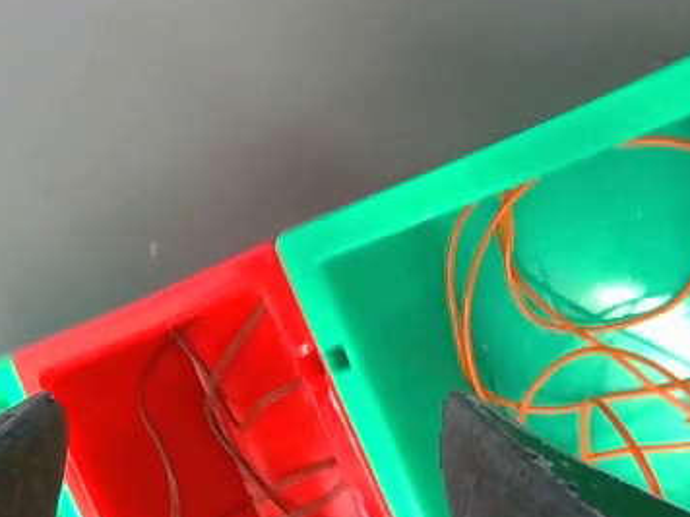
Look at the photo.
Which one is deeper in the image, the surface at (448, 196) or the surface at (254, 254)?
surface at (254, 254)
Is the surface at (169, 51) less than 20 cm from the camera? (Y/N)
N
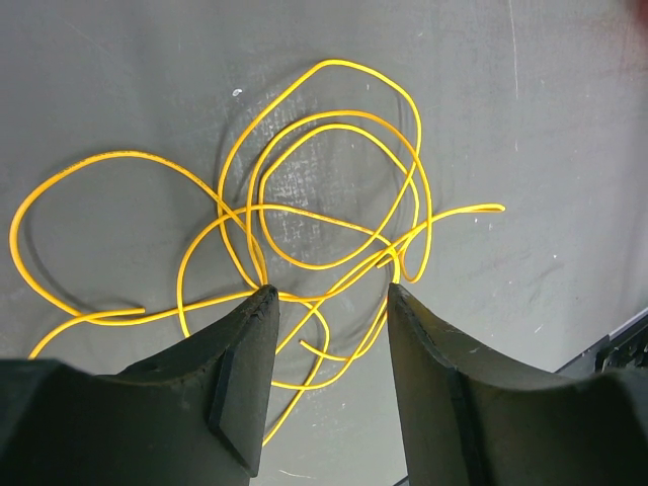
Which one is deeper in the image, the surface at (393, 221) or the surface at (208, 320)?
surface at (393, 221)
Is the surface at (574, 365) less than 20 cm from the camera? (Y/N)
N
